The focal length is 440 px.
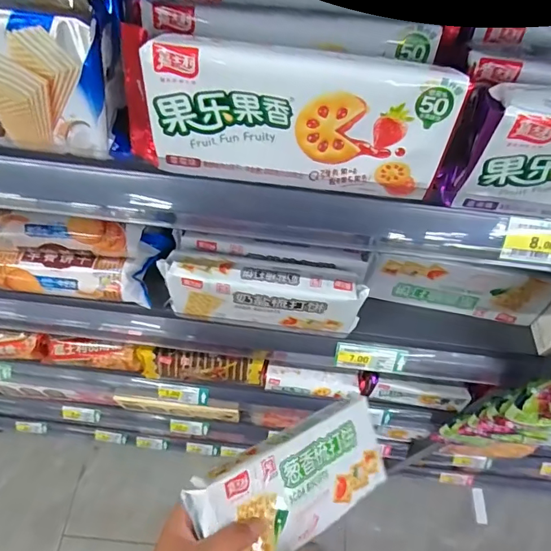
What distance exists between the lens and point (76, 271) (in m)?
0.55

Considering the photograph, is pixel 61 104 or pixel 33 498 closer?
pixel 61 104

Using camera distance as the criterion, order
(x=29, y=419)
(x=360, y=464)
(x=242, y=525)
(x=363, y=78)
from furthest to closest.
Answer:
(x=29, y=419) > (x=360, y=464) > (x=242, y=525) > (x=363, y=78)

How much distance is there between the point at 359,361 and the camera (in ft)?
1.92

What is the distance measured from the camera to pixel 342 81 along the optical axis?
0.30m

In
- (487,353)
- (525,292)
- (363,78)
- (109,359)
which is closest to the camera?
(363,78)

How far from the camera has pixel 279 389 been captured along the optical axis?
2.521 feet

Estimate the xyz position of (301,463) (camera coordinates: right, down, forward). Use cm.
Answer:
(2.6, 18.5, 43.6)

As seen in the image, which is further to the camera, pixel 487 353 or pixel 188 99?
pixel 487 353

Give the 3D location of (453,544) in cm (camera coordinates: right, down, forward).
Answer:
(49.1, 74.2, 121.7)

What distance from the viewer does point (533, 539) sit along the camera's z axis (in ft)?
3.96

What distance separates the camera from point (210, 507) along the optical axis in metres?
0.37

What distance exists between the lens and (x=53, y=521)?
1.31 m

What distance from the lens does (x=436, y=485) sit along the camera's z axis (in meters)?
1.25

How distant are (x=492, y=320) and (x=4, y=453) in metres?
1.43

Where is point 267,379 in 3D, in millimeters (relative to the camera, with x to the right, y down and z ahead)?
(-14, 181, 768)

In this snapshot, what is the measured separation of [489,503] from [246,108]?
1353 millimetres

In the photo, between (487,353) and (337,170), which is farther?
(487,353)

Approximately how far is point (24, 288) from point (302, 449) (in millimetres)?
402

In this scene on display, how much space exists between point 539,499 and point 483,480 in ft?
0.49

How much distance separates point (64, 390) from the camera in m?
0.97

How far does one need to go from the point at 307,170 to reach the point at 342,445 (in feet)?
0.97

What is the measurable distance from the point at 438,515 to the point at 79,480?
1040 millimetres
